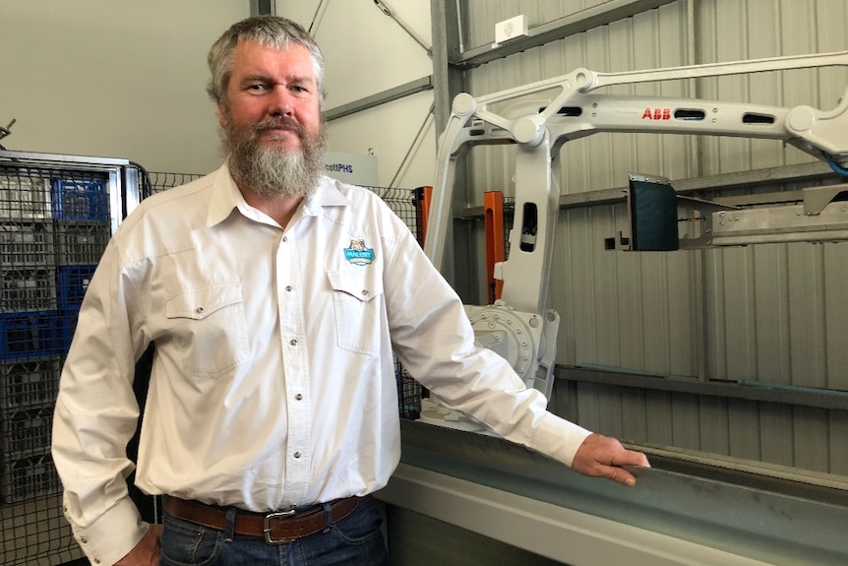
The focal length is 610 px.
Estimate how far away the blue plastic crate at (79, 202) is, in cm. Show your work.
Edge pixels: (51, 199), (108, 199)
Real span ≈ 18.9 cm
Apparent span = 108 - 51 = 57 px
Distance = focal length · real span / apparent span = 610 · 18.9 / 57 = 202.3 cm
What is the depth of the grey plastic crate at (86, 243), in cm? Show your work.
Edge pixels: (54, 235), (111, 235)
Real span ≈ 19.6 cm
Apparent span = 111 - 54 = 57 px
Distance = focal length · real span / apparent span = 610 · 19.6 / 57 = 209.8 cm
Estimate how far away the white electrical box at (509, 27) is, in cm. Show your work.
Edge pixels: (494, 34), (528, 24)
Real span ≈ 20.2 cm
Apparent span = √((528 - 494)² + (34 - 24)²) = 35 px
Distance = focal length · real span / apparent span = 610 · 20.2 / 35 = 352.1 cm
